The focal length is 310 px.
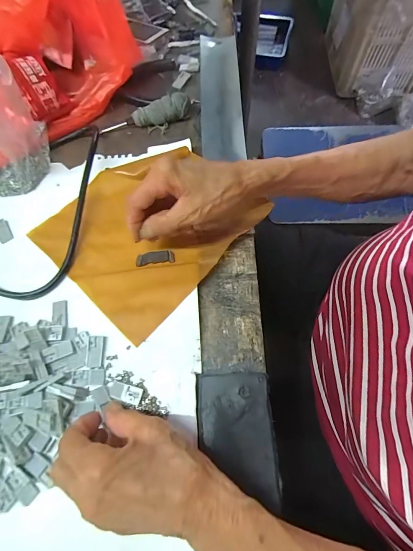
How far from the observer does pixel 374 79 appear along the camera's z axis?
1.27 metres

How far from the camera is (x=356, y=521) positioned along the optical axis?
1.067ft

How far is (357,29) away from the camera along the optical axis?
117.8cm

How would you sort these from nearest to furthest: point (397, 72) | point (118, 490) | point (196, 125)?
point (118, 490) → point (196, 125) → point (397, 72)

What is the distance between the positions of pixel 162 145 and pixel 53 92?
16.3 cm

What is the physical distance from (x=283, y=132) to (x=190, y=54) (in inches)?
30.07

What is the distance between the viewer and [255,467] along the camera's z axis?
232 millimetres

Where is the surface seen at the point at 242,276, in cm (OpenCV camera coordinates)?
(3.6, 0.1, 30.7)

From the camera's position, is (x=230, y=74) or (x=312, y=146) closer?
(x=230, y=74)

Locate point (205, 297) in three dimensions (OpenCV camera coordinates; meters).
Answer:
(-0.001, 0.022, 0.300)

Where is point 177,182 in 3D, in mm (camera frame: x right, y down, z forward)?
(-23, -75, 249)

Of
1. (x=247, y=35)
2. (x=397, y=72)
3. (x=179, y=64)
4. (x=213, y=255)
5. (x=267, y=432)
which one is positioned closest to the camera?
(x=267, y=432)

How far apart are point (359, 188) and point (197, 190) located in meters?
0.18

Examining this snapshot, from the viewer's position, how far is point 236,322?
0.29 m

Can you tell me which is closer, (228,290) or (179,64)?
(228,290)

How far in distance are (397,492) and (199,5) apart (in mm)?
672

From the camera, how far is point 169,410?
25.9 cm

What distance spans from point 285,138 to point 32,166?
0.97 metres

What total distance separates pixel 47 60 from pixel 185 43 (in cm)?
19.9

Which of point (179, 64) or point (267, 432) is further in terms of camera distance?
point (179, 64)

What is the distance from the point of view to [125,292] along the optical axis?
0.978ft

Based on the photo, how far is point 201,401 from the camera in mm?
252

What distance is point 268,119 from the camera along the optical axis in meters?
1.42
